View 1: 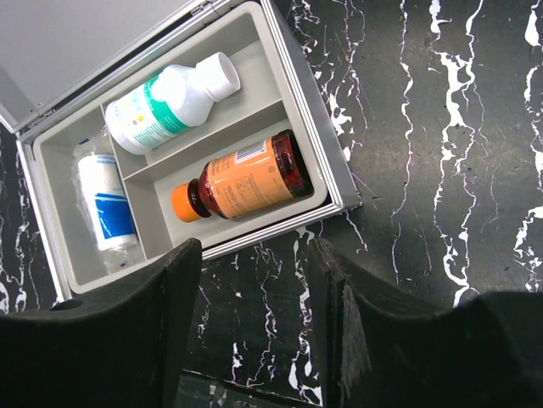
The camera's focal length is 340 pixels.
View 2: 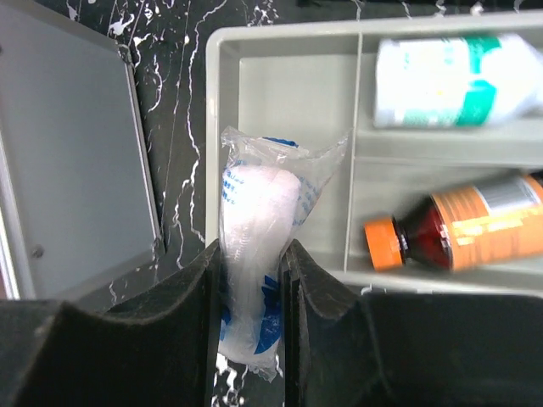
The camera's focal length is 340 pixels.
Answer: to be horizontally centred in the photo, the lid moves left.
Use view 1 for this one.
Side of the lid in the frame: left.
